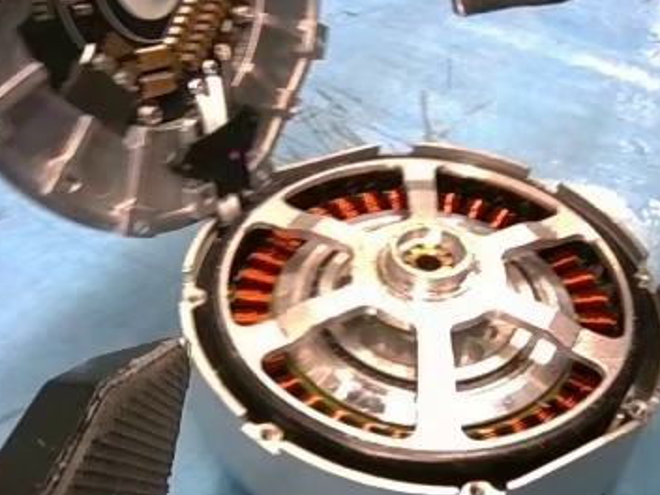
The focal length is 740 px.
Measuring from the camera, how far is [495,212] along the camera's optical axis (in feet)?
0.529

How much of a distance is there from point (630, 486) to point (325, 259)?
0.076 m

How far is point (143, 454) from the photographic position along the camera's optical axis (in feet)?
0.283

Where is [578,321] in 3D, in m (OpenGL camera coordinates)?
(0.047, -0.014, -0.138)

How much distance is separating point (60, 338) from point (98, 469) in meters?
0.101

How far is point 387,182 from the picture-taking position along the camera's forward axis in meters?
0.169

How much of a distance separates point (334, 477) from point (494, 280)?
0.172 ft

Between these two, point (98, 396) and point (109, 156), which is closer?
point (98, 396)

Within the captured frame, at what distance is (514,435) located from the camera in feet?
0.378

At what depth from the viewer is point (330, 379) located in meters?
0.128

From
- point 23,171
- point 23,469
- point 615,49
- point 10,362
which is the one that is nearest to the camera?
point 23,469

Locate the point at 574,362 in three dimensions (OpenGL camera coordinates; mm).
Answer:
(45, -21, -132)

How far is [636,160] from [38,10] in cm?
18.1

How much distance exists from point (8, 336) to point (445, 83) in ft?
0.530

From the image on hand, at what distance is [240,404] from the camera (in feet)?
0.399

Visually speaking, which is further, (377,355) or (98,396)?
(377,355)

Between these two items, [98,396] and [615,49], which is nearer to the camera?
[98,396]

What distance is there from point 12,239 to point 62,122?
83 millimetres

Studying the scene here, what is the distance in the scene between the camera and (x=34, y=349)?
16.4 centimetres

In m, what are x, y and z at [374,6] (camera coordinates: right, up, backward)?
(0.018, 0.093, -0.295)

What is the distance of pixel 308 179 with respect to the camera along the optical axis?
6.47 inches

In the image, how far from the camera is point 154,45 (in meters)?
0.135

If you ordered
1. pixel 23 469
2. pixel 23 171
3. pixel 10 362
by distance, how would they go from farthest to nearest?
pixel 10 362, pixel 23 171, pixel 23 469
